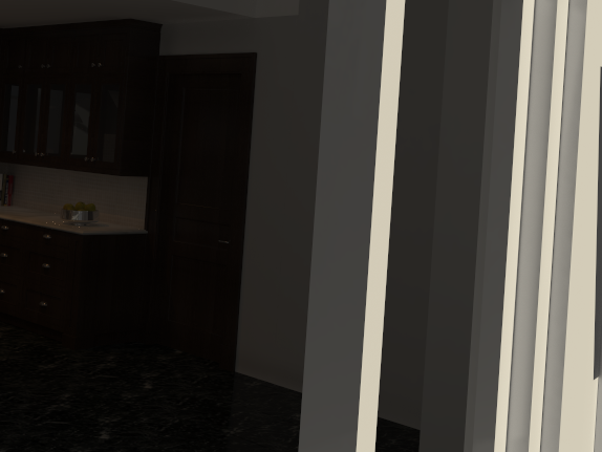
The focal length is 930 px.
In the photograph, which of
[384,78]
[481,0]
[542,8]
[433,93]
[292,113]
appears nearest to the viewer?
[384,78]

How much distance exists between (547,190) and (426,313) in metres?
3.34

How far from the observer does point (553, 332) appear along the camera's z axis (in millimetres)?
2491

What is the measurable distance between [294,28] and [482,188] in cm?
407

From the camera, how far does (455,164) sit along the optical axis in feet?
14.2

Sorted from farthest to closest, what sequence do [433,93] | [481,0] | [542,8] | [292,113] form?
1. [292,113]
2. [433,93]
3. [481,0]
4. [542,8]

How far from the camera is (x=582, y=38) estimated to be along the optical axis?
2.41m

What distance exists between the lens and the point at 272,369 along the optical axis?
6621 millimetres

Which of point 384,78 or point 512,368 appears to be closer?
point 384,78

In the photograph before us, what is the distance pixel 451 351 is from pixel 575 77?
2.16 m

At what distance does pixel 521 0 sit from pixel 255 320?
4.62 meters

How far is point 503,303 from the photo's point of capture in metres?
2.44

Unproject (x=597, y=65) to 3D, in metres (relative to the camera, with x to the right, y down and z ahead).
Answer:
(0.80, -0.43, 2.48)

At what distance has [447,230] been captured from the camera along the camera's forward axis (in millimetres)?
4361

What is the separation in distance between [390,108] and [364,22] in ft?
0.61

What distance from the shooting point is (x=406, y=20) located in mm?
5767

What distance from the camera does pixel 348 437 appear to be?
193 centimetres

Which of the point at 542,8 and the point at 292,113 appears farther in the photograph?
the point at 292,113

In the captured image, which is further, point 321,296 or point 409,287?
point 409,287

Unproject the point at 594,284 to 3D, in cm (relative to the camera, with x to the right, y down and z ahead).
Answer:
(81, 16, 258)

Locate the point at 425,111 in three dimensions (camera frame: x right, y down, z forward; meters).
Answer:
(0.77, -0.71, 5.68)

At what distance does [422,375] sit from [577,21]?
3626mm

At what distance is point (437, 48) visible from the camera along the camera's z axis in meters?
5.61
